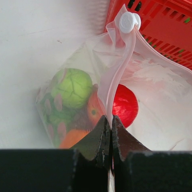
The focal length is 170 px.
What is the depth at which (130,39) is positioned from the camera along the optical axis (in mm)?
146

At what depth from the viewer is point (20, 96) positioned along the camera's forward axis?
1.317 feet

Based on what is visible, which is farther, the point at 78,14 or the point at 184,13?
the point at 78,14

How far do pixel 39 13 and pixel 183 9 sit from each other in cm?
34.6

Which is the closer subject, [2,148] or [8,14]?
[2,148]

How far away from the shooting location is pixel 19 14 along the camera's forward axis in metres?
0.441

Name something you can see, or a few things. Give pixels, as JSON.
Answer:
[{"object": "pink zipper", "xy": [117, 68]}, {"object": "red fruit", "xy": [125, 105]}, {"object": "green lettuce", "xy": [74, 86]}]

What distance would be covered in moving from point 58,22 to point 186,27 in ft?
1.006

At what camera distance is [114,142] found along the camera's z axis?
88mm

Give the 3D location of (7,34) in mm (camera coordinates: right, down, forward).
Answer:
(-203, -141, 425)

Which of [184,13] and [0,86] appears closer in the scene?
[184,13]

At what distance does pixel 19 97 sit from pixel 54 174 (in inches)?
15.77

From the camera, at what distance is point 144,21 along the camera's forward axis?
31.8 centimetres

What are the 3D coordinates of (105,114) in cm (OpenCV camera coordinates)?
(0.7, 1.5, 13.5)

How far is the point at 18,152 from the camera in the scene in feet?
0.117

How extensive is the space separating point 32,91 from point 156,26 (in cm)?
29.6

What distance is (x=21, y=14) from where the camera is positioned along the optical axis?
442 mm

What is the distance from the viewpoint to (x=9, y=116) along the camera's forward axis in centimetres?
38.8
